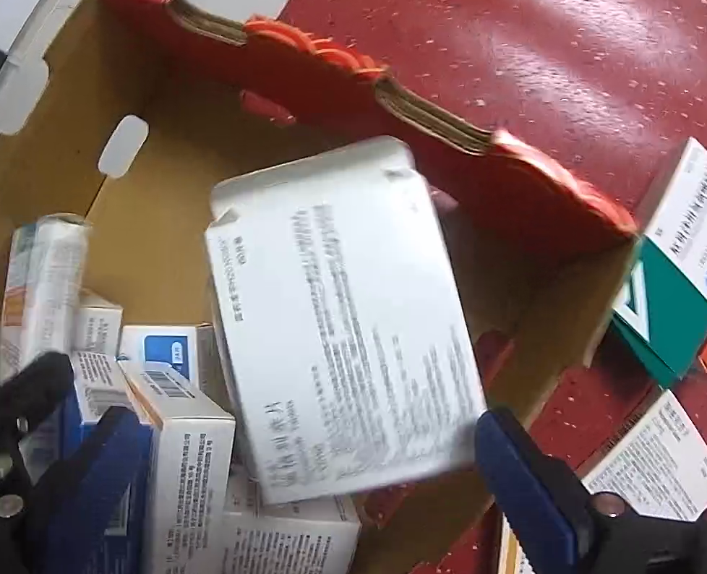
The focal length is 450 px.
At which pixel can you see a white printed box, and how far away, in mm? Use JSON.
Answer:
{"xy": [348, 336], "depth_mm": 134}

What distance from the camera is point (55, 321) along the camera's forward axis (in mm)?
158

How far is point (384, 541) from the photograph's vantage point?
188mm

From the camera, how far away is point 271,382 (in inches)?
5.29

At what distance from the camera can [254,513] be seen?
152mm

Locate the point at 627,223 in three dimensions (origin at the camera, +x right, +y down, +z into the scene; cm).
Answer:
(9.5, -2.1, 13.1)

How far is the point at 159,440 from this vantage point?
0.415 ft

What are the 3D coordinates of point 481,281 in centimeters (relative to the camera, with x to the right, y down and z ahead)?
(6.4, -0.3, 21.5)

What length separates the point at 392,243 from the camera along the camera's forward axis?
0.442 feet

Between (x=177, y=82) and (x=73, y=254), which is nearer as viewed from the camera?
(x=73, y=254)

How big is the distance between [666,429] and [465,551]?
0.427ft

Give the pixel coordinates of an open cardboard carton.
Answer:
[311,69]

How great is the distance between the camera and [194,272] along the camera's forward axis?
0.228m

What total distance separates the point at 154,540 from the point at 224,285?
9.6 centimetres

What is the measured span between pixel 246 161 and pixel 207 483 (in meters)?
0.164

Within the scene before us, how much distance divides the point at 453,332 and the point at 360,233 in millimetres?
41

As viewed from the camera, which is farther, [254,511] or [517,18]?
[517,18]

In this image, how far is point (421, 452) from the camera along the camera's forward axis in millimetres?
129
